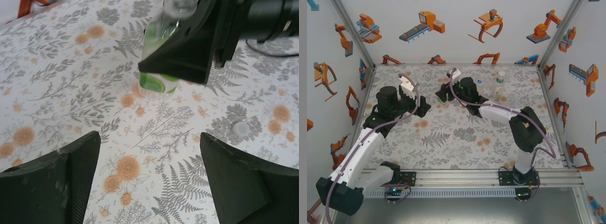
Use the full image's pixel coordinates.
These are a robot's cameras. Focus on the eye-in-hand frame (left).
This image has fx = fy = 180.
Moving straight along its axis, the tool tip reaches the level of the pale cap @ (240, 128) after 14.3 cm.
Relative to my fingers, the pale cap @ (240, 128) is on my right.
